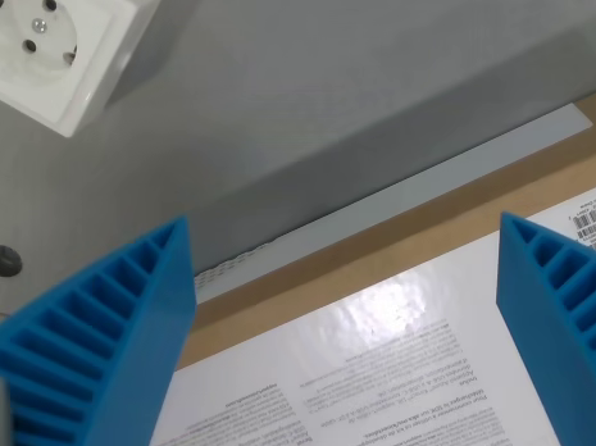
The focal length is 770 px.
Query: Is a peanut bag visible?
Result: no
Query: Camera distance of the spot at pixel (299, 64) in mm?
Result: The depth is 346 mm.
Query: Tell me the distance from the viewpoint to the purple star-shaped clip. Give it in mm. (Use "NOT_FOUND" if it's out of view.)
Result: NOT_FOUND
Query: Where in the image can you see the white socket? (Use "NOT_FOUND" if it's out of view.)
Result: (41, 21)
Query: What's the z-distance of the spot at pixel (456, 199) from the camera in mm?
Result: 320 mm from the camera.
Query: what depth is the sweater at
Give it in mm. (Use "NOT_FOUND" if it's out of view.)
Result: NOT_FOUND
